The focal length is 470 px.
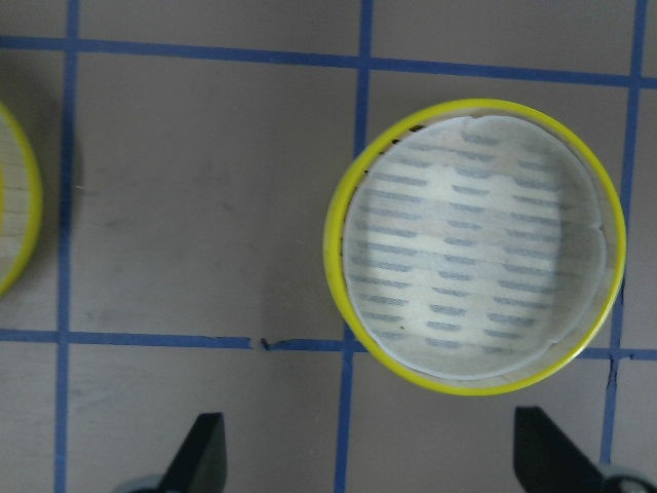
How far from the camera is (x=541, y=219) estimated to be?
39.7 centimetres

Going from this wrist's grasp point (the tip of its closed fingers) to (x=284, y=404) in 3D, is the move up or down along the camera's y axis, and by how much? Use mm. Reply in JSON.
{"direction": "down", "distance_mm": 79}

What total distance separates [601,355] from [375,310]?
21.4 cm

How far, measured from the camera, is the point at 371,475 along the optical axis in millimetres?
416

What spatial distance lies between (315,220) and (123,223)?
0.159 m

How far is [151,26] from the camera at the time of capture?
383 millimetres

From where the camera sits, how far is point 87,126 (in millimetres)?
386

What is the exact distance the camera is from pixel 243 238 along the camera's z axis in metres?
0.398

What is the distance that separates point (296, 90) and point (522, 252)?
0.231 meters

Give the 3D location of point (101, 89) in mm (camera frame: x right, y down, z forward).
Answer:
(-190, -125, 384)

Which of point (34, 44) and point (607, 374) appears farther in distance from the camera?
point (607, 374)

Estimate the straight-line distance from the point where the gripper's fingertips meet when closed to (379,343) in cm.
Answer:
21.4

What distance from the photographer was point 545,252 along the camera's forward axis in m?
0.400

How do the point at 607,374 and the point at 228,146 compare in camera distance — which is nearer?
the point at 228,146

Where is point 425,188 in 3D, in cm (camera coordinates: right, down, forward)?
(7.3, -4.4, 38.1)

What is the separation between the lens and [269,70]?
0.391m

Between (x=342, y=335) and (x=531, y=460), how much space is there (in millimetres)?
280

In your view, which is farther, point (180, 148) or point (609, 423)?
point (609, 423)

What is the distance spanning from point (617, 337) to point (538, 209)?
14.3cm

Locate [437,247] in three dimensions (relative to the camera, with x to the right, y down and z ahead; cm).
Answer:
(8.4, 0.3, 38.6)

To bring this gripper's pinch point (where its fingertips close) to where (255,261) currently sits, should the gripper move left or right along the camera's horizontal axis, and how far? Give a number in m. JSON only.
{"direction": "left", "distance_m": 0.078}

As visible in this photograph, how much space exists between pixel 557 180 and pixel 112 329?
39.1cm

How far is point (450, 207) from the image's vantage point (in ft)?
1.264

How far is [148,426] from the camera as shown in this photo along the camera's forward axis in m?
0.404

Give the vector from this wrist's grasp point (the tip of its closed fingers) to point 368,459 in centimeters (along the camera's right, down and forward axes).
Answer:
(1.8, 12.9, 25.6)
